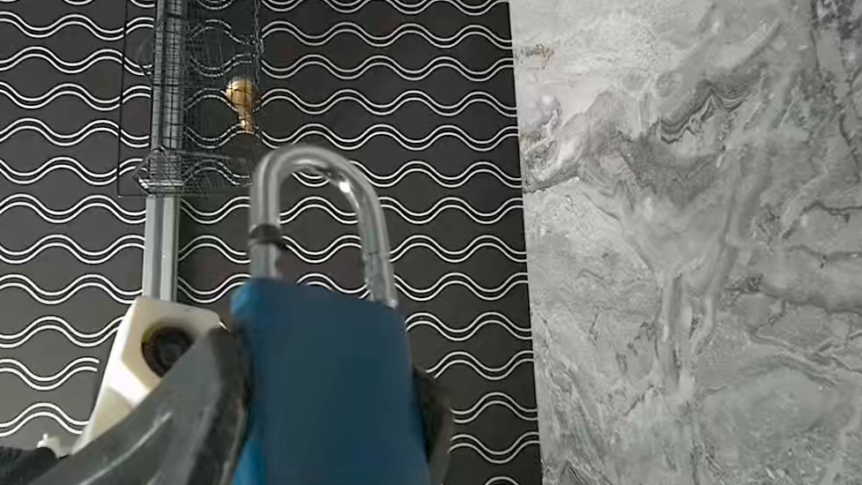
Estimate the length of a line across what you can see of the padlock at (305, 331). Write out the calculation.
Actual span ≈ 3.2 cm
Endpoints: (237, 330), (405, 333)
Apparent span = √((405 − 237)² + (333 − 330)²) = 168 px
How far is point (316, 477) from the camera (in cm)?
9.2
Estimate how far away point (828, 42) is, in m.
0.256
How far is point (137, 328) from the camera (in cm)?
18.9
